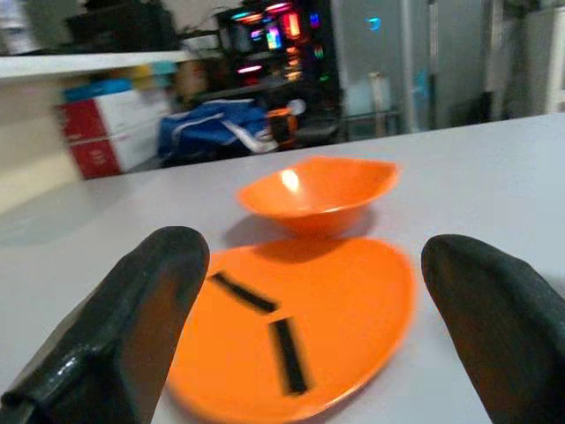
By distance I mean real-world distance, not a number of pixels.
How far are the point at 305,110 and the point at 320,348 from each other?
901mm

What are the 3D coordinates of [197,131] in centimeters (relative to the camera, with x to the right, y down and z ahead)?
(-22.0, -20.4, 89.3)

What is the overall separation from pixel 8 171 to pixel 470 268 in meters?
0.998

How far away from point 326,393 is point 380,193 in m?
0.215

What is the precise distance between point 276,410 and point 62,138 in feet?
3.196

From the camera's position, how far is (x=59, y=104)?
902mm

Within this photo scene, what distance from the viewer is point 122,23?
99.7cm

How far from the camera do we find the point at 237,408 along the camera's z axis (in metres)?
0.217

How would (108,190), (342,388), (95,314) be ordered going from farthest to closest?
(108,190), (342,388), (95,314)

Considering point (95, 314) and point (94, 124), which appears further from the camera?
point (94, 124)

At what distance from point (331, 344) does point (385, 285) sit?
75 mm

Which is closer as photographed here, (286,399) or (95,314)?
(95,314)

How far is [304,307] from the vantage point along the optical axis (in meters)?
0.303

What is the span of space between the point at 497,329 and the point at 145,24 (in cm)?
120.8

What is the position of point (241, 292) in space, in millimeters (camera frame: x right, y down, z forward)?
(-41, 74, 336)

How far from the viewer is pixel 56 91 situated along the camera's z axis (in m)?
0.923

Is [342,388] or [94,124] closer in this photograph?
[342,388]

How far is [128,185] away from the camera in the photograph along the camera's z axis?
0.804m

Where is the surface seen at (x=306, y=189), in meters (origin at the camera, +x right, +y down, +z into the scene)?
(0.028, -0.032, 0.490)

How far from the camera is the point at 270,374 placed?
0.795 ft

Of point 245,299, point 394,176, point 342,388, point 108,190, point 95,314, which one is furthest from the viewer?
point 108,190

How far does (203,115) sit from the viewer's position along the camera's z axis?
35.77 inches

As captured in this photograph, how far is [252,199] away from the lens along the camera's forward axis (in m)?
0.436
